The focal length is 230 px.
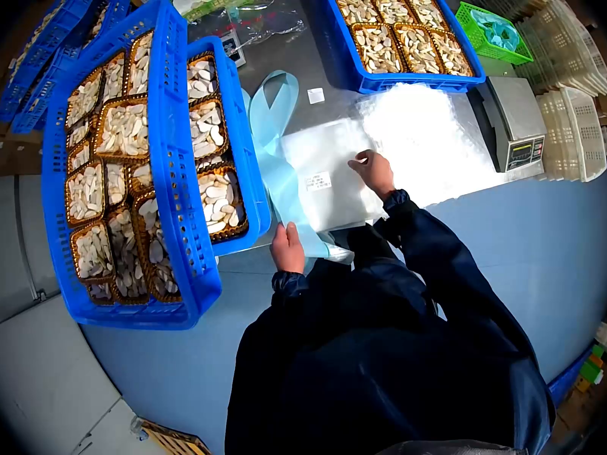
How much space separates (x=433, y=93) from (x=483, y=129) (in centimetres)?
22.7

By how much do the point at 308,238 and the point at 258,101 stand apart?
1.241ft

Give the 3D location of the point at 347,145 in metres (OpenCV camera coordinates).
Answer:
(0.110, -0.205, 0.549)

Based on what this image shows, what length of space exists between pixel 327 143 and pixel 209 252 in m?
0.386

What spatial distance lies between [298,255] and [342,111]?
0.407 metres

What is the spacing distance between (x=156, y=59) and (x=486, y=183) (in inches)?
32.87

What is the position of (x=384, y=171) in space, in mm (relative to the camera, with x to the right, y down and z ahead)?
(166, -114, 447)

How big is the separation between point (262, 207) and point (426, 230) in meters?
0.293

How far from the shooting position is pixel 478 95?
0.493 m

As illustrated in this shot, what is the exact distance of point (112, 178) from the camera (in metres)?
0.327

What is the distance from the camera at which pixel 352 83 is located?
1.832 feet

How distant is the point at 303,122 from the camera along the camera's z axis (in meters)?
0.572

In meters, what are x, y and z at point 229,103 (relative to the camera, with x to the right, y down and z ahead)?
(-0.122, -0.204, 0.329)

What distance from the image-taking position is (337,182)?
56.8cm

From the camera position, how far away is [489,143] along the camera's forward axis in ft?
1.727

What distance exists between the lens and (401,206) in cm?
40.0

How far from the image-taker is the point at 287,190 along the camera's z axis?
461 mm

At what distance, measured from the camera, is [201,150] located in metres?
0.349
